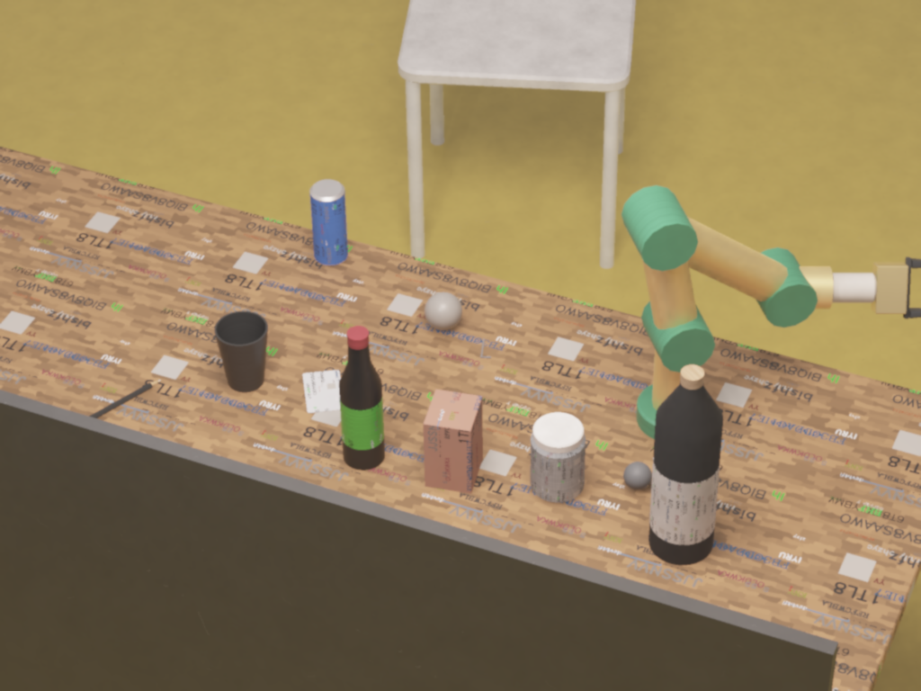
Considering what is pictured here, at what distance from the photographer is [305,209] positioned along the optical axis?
5.064 m

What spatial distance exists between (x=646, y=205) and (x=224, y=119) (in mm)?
2190

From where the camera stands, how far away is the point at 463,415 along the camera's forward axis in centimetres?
337.0

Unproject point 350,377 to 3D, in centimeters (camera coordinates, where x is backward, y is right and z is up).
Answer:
(-336.6, -15.1, -4.4)

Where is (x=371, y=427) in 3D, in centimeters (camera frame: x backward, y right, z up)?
(-341.4, -12.4, -11.4)

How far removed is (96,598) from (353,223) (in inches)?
77.48

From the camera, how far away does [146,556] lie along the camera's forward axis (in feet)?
10.041

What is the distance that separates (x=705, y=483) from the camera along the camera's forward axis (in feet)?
10.584

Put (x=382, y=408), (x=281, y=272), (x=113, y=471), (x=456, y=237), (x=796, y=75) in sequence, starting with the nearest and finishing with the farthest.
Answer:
(x=113, y=471) < (x=382, y=408) < (x=281, y=272) < (x=456, y=237) < (x=796, y=75)

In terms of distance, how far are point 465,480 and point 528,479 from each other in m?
0.095

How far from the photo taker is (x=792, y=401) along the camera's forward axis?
3561 millimetres

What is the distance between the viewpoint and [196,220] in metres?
3.893

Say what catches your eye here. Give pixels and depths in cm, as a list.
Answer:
- pencil [124,399]: 357.0 cm
- ball [443,310]: 364.9 cm

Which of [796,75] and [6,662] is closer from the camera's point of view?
[6,662]

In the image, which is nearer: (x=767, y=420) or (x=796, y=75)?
(x=767, y=420)

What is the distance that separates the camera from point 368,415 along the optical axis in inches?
133.73

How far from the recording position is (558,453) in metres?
3.346

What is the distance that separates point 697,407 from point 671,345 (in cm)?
23.3
